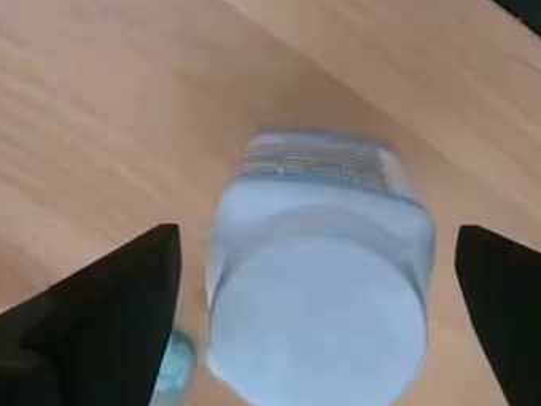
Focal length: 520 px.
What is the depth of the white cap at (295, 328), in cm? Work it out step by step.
Actual size ≈ 3.7 cm
Opposite edges: (211, 323), (425, 336)
Apparent size = √((425 - 211)² + (336 - 323)²) = 214 px
Depth = focal length · actual size / apparent size = 520 · 3.7 / 214 = 9.0 cm
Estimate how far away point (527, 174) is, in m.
0.16
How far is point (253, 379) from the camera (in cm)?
9.1
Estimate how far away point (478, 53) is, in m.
0.15
